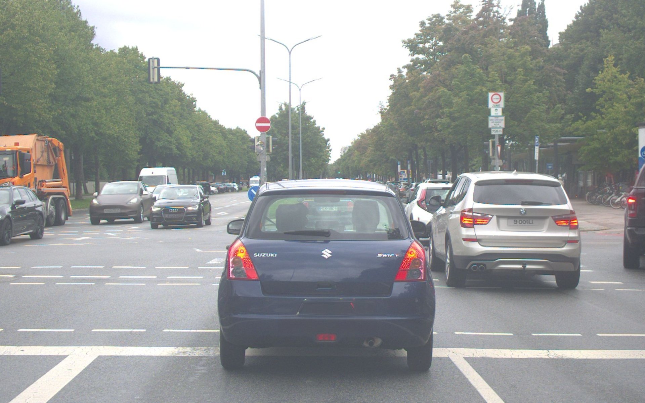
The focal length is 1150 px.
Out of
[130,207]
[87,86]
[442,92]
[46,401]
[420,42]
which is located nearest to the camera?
[46,401]

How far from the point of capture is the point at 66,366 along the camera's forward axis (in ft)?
30.6

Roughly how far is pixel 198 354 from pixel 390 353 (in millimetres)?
2217

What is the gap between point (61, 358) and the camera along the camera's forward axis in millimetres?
9624

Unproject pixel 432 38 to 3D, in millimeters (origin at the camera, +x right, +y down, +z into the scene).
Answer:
(7605, -10725, 78172)

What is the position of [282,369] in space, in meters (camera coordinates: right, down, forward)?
(-0.30, 1.34, 9.03)

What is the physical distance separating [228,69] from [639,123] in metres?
23.6

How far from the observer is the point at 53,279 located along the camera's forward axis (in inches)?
661

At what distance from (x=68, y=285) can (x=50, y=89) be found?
1865 inches

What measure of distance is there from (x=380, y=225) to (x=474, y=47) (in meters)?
55.5

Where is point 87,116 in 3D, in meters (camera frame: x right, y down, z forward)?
(-12.75, -4.41, 63.06)

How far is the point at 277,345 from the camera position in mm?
8221

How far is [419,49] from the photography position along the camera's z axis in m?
78.6

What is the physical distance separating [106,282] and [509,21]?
4719 cm

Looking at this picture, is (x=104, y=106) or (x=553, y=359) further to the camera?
(x=104, y=106)

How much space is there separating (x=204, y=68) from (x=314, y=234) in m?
34.8

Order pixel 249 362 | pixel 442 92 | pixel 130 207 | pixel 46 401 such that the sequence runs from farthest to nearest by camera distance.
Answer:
pixel 442 92, pixel 130 207, pixel 249 362, pixel 46 401

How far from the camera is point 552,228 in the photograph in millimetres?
15275

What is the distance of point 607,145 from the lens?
62723mm

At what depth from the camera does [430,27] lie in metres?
79.3

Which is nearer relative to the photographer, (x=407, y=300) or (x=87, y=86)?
(x=407, y=300)

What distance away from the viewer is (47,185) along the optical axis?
40293mm

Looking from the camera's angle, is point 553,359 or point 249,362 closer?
point 249,362
